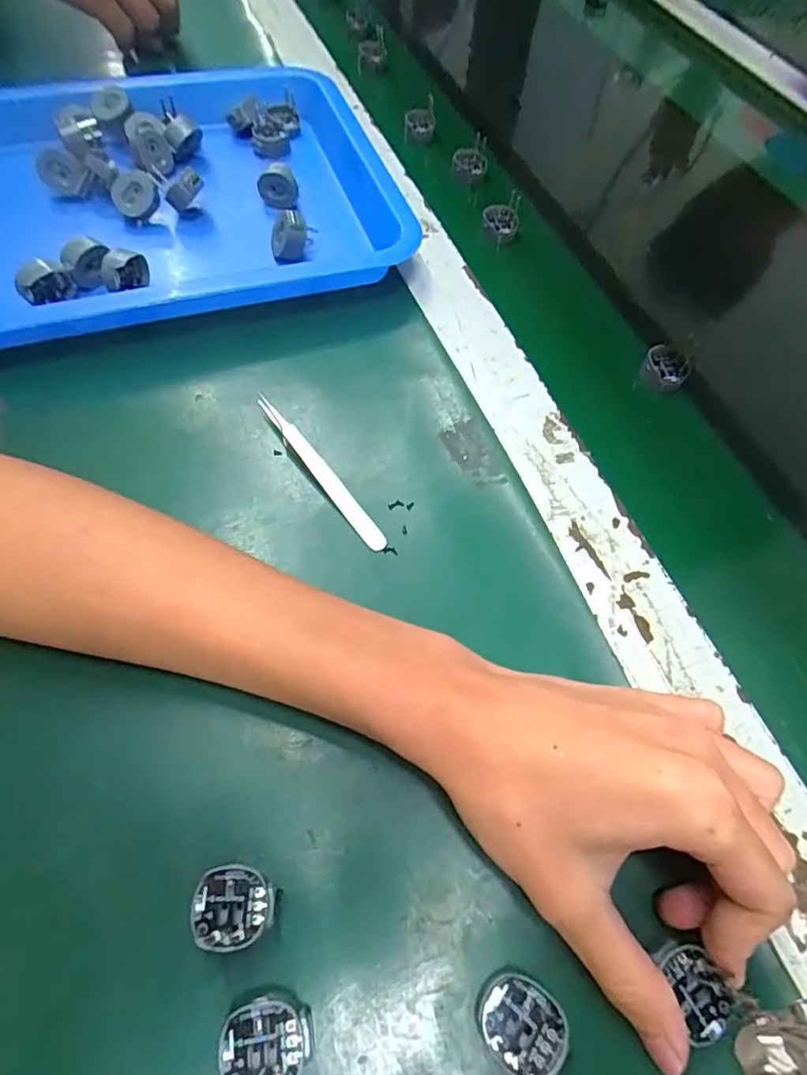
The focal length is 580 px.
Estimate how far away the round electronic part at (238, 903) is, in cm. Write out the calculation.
Edges: (232, 864), (232, 952)
Real size across the view ≈ 3.2 cm
Apparent size = 952 - 864 = 88 px
Depth = focal length · real size / apparent size = 580 · 3.2 / 88 = 21.1 cm
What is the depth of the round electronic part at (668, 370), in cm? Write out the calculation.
Edges: (644, 357), (687, 379)
Real size across the view ≈ 3.0 cm
Apparent size = √((687 - 644)² + (379 - 357)²) = 48 px
Depth = focal length · real size / apparent size = 580 · 3.0 / 48 = 36.2 cm
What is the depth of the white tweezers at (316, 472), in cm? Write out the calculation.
Edges: (259, 396), (385, 552)
Real size across the view ≈ 10.5 cm
Apparent size = √((385 - 259)² + (552 - 396)²) = 201 px
Depth = focal length · real size / apparent size = 580 · 10.5 / 201 = 30.3 cm
